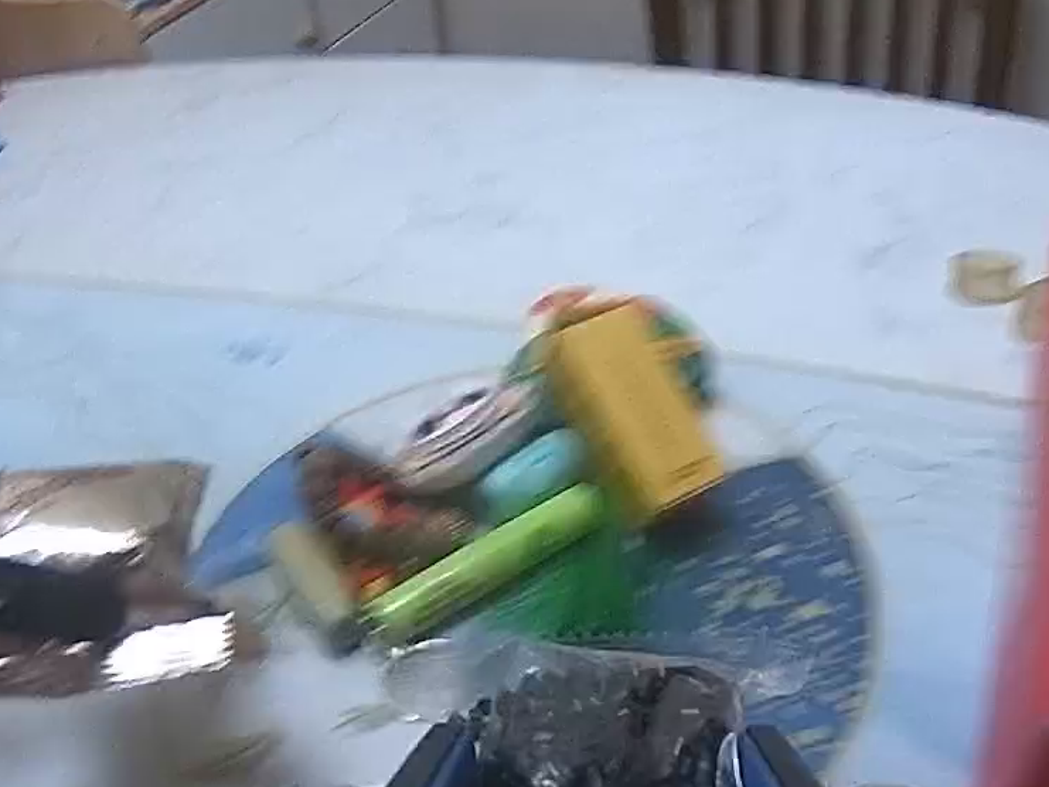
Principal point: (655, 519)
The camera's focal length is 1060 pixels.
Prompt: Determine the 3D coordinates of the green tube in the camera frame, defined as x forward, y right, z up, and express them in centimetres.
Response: (35.5, -2.7, -1.1)

